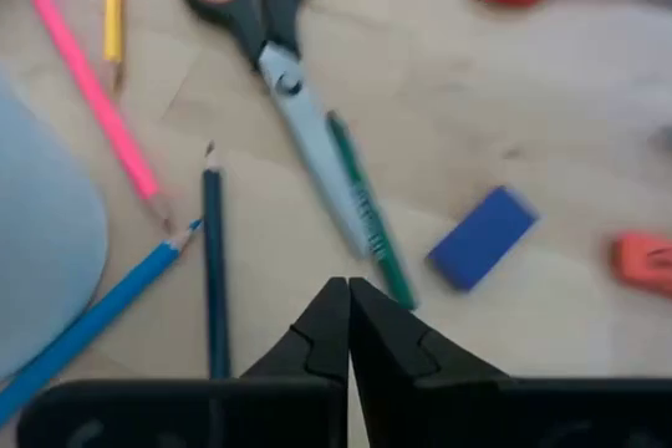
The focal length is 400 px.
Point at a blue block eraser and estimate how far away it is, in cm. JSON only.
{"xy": [476, 244], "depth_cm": 15.4}
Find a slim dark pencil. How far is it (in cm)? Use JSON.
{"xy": [213, 182], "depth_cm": 15.8}
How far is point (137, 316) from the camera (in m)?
0.141
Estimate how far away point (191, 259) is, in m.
0.150
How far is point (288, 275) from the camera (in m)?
0.149
